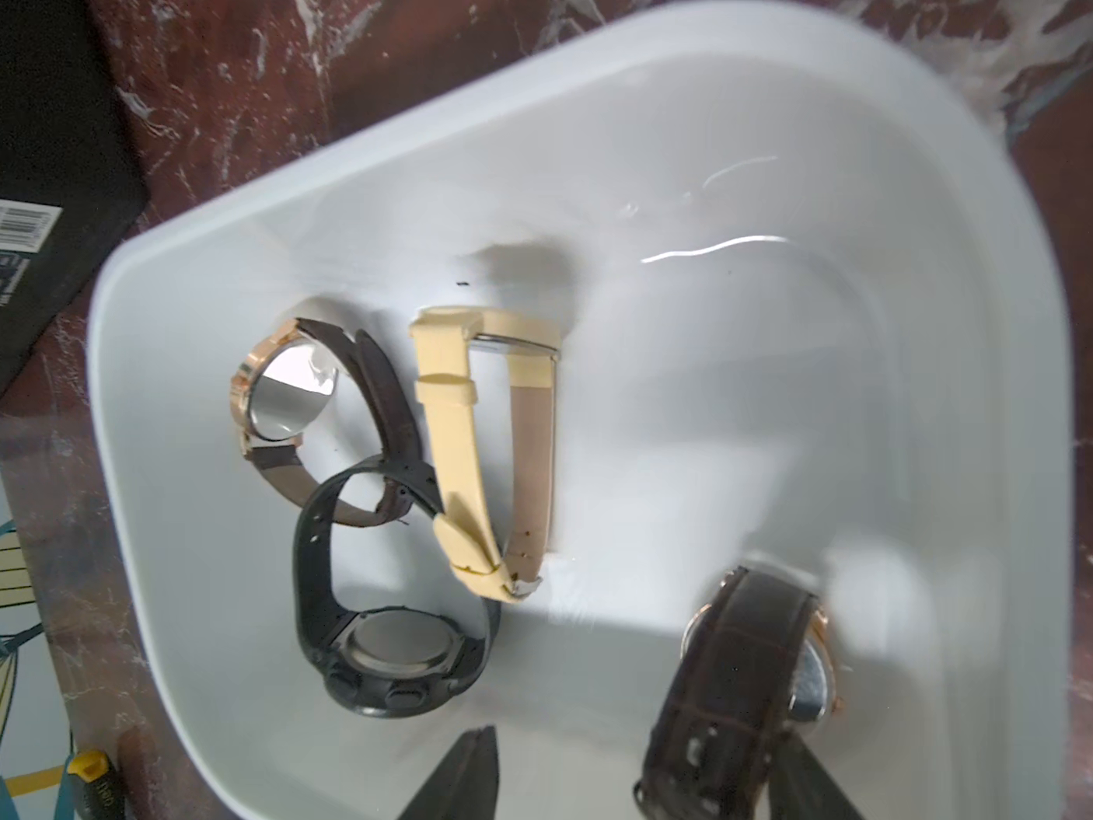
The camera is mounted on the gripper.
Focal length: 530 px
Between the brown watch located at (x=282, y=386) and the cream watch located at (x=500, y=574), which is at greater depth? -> brown watch
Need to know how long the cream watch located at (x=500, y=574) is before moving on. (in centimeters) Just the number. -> 7.2
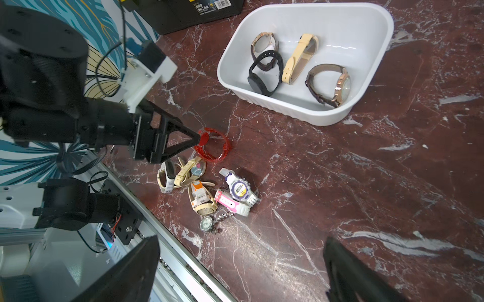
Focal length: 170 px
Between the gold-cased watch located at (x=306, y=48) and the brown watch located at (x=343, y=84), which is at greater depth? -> gold-cased watch
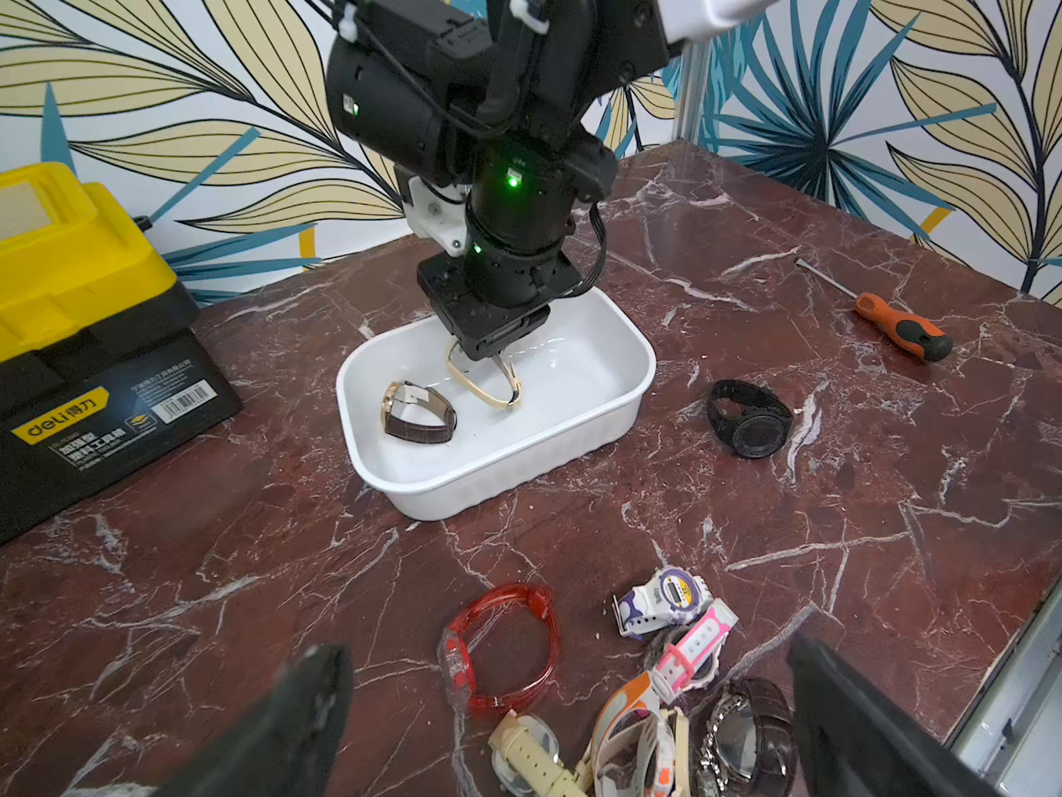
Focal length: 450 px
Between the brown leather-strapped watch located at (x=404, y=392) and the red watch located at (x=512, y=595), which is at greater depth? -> brown leather-strapped watch
